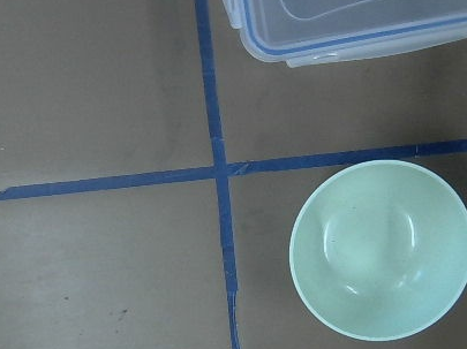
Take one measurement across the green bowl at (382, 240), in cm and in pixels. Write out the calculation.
Real size ≈ 13.6 cm
Opposite edges: (381, 160), (381, 340)
Apparent size = 340 − 160 = 180 px
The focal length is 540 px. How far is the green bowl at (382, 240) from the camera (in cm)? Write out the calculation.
Distance = focal length × real size / apparent size = 540 × 13.6 / 180 = 40.8 cm
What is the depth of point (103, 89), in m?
0.424
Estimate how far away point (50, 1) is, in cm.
41.3
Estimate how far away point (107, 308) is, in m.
0.457
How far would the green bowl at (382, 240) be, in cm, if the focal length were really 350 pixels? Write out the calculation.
Distance = focal length × real size / apparent size = 350 × 13.6 / 180 = 26.4 cm
